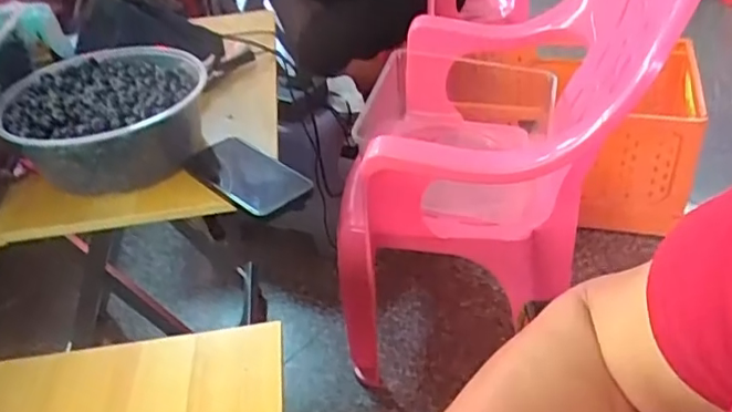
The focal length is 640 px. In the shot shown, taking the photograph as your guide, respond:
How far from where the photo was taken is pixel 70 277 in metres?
1.358

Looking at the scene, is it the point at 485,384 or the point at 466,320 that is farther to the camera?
the point at 466,320

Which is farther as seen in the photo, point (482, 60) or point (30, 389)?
point (482, 60)

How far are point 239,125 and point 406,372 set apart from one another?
1.782ft

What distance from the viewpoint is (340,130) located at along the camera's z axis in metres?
1.430

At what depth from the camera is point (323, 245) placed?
1.434 meters

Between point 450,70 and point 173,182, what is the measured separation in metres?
0.633

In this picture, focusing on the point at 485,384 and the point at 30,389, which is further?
the point at 30,389

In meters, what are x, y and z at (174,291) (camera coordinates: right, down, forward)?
(-0.421, 0.188, 1.410)

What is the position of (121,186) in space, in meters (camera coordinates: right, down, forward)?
(-0.281, -0.022, 0.740)

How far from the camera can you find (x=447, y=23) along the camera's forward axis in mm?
1169

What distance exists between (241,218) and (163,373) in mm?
864

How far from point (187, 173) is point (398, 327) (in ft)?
2.047

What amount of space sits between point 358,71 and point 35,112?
944 mm

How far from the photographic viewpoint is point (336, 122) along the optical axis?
1.404m

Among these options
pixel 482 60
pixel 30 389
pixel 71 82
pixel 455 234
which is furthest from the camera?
pixel 482 60

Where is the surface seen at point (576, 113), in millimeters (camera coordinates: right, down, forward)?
(334, -146, 1004)

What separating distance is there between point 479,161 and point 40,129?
0.529m

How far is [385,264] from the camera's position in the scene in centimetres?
129.4

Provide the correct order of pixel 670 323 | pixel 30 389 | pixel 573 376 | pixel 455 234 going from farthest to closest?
pixel 455 234 > pixel 30 389 > pixel 573 376 > pixel 670 323

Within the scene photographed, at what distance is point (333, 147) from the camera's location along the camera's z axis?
1468mm

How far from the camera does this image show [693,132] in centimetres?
123.1

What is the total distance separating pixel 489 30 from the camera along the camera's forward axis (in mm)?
1145
